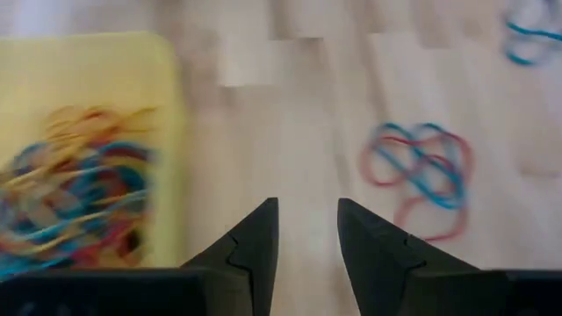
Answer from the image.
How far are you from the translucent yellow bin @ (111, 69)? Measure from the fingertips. 16.2 centimeters, roughly.
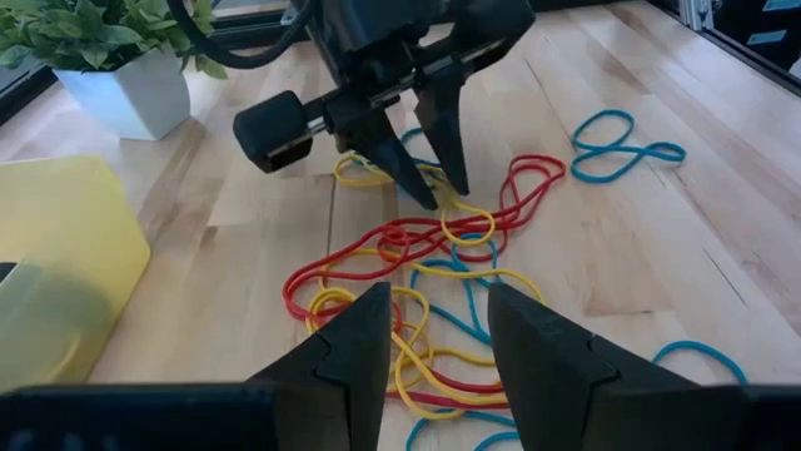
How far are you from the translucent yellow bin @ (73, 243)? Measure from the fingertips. 18.9 centimeters, roughly.
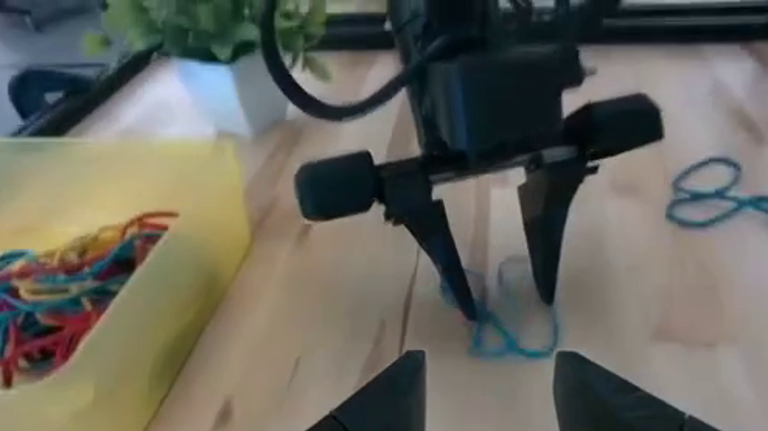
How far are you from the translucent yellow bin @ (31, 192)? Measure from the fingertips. 39.5 centimeters, roughly.
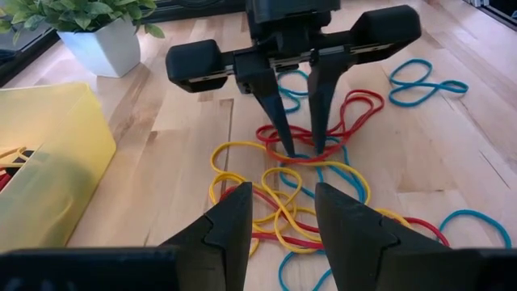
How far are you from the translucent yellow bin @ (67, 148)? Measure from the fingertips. 17.9 centimeters, roughly.
